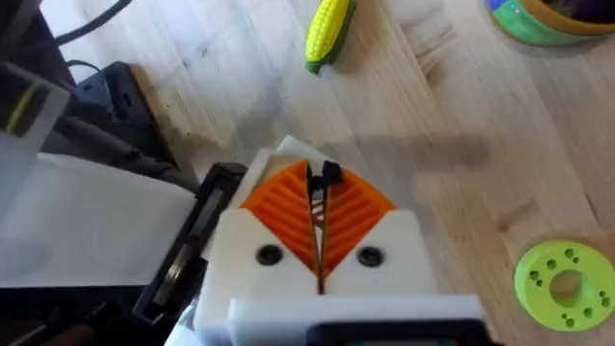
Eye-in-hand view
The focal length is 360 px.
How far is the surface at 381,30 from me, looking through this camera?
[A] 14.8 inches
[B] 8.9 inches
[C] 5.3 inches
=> A
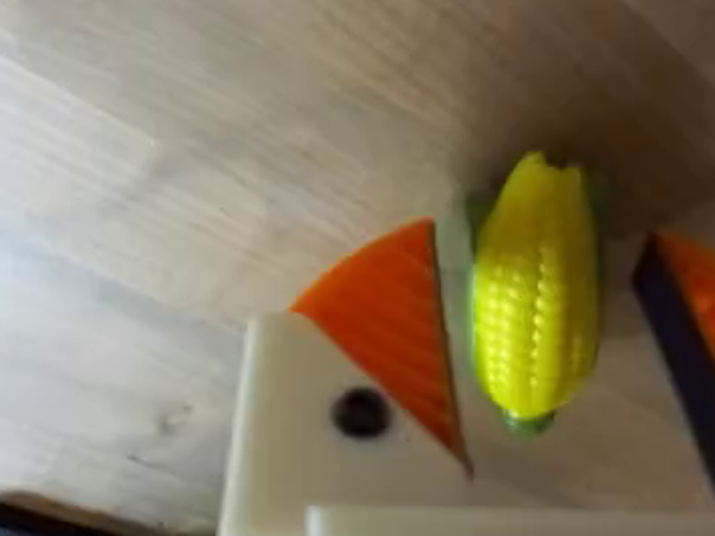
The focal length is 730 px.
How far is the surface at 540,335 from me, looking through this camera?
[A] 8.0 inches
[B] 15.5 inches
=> A
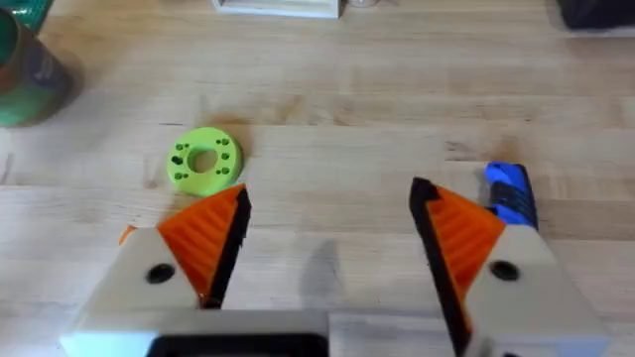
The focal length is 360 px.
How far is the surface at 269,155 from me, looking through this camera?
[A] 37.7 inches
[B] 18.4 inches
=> B
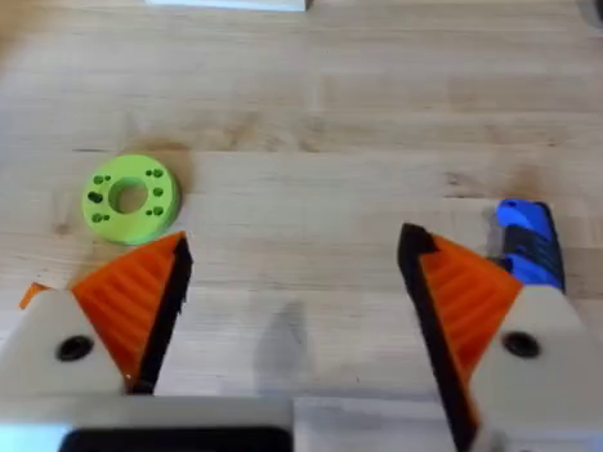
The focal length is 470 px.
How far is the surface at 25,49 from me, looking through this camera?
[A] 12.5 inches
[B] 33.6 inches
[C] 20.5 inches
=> C
